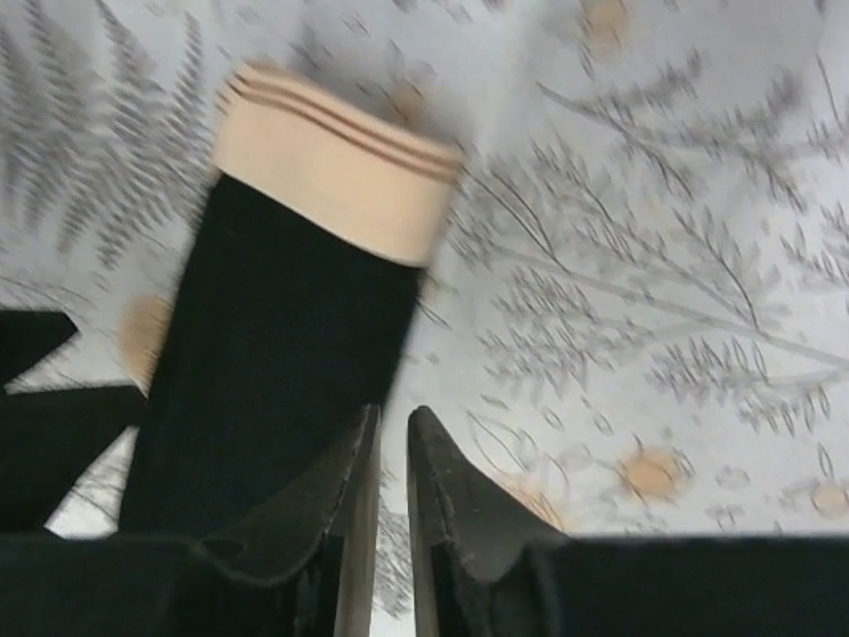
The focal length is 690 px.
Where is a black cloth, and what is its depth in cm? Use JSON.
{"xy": [292, 304], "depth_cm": 22.6}
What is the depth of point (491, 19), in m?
0.196
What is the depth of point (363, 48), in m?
0.211
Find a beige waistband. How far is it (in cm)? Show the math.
Pixel: (357, 175)
Edges: (223, 114), (445, 215)
Size in pixels = sqrt((445 - 223)^2 + (215 - 114)^2) = 244 px
Actual size ≈ 6.9 cm
Distance from the camera = focal length * actual size / size in pixels = 690 * 6.9 / 244 = 19.5 cm
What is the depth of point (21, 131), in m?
0.266
